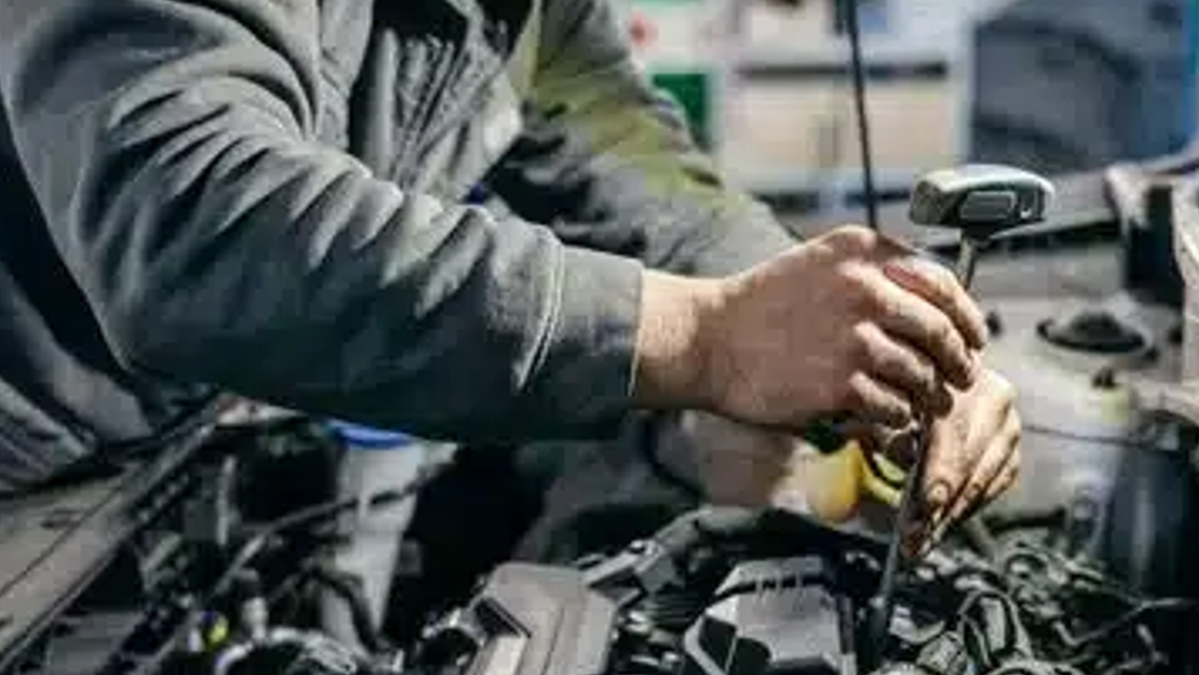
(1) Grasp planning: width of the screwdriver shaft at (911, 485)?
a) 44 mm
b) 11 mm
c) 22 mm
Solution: b
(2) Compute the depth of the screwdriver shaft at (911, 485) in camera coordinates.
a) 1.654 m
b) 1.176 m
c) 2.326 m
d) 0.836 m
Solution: a
